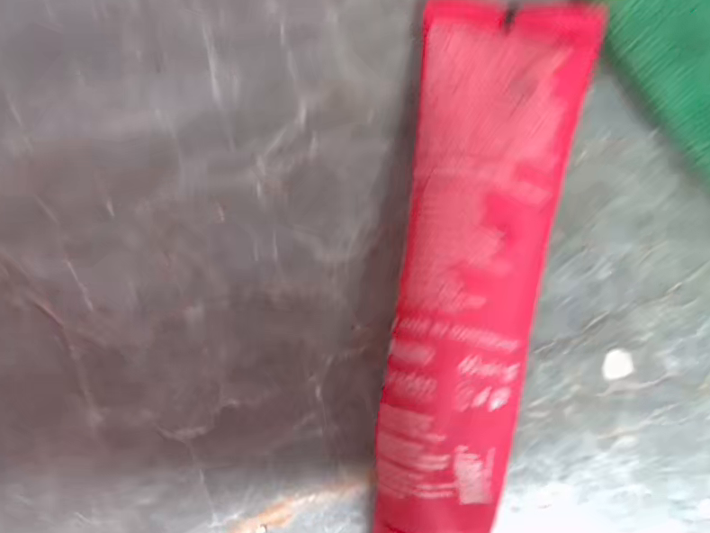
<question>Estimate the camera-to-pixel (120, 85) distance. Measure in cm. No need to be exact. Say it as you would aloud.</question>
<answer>seventeen centimetres</answer>
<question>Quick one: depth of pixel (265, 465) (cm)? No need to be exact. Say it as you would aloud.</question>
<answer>seventeen centimetres</answer>
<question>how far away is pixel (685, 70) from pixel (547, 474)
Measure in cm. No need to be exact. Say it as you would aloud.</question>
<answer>eleven centimetres</answer>
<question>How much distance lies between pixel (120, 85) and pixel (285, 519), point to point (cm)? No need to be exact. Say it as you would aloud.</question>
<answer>twelve centimetres</answer>
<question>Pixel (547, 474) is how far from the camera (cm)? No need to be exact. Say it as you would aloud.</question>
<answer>sixteen centimetres</answer>
